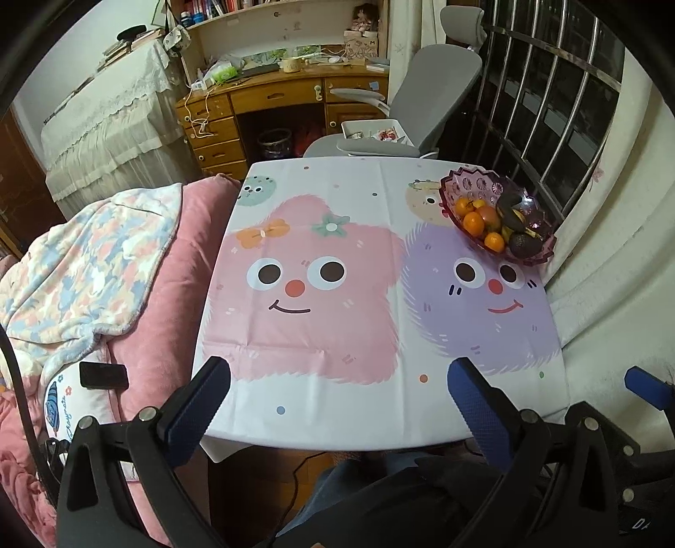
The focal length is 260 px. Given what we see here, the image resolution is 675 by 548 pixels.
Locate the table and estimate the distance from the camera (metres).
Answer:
(321, 405), 0.340 metres

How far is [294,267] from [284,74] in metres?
1.176

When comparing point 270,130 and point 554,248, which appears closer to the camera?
point 554,248

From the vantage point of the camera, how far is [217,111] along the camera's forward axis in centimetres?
105.8

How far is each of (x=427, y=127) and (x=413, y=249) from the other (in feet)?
1.610

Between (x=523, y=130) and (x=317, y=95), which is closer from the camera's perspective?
(x=523, y=130)

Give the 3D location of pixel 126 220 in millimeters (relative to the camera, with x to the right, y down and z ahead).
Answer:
(-817, -255, 746)

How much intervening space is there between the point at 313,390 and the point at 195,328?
17.32 inches

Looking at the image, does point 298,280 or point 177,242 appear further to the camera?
point 177,242

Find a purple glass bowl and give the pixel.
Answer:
(460, 191)

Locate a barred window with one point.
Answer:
(549, 106)

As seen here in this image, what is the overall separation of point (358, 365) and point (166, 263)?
621 mm

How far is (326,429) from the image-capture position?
1.059ft

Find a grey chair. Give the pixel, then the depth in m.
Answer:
(426, 110), 0.664 m

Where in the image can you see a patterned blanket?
(85, 270)

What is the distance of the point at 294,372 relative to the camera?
0.366 m

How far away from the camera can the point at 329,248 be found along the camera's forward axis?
47.5cm

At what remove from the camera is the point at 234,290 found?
17.29 inches

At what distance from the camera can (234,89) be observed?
3.183ft

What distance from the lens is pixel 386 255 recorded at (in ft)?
1.515

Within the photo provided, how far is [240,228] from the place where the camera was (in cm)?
51.4

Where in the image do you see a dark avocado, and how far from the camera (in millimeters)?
(524, 245), 373 millimeters

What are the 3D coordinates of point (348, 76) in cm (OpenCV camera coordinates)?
(6.0, -101.6, 95.8)
